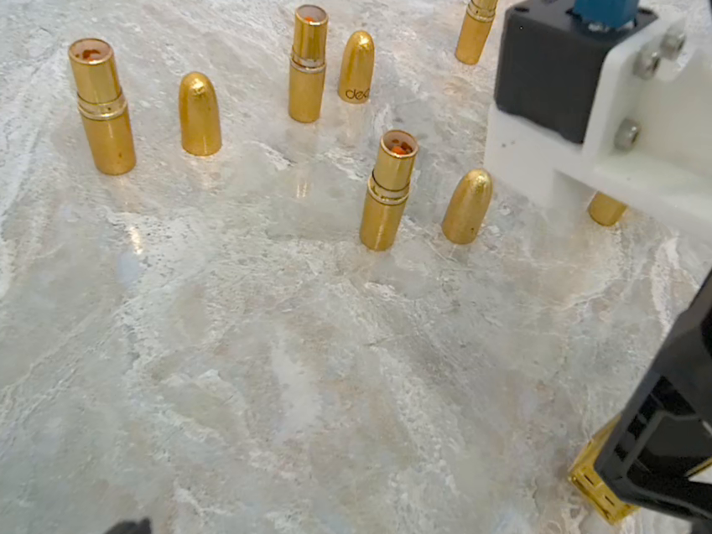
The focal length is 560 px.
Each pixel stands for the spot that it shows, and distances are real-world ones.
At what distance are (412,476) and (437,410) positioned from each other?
2.8 centimetres

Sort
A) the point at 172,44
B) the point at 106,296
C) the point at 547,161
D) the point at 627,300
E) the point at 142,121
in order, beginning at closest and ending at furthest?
the point at 547,161
the point at 106,296
the point at 627,300
the point at 142,121
the point at 172,44

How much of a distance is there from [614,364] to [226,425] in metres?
0.174

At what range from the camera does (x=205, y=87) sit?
275mm

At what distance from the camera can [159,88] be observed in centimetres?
32.3

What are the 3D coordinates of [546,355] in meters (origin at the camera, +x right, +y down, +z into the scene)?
(0.090, 0.039, 0.258)

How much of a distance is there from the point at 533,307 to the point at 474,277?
0.106 ft

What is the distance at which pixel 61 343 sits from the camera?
0.235 m

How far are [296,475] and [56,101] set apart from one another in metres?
0.221

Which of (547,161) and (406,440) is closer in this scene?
(547,161)

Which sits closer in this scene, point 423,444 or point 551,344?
point 423,444

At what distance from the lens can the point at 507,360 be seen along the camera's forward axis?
25.4 centimetres

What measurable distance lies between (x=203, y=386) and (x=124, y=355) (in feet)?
0.107

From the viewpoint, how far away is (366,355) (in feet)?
0.811

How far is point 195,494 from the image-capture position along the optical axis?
210 mm

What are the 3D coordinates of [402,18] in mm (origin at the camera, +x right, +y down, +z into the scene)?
(35, -171, 402)

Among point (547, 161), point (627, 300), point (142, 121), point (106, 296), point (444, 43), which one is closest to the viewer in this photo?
point (547, 161)

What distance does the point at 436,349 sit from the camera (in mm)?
253

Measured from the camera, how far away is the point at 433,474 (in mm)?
222

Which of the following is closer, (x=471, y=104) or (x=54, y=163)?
(x=54, y=163)

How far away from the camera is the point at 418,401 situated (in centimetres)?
23.8

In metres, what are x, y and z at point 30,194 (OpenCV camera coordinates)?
(-0.144, -0.032, 0.272)
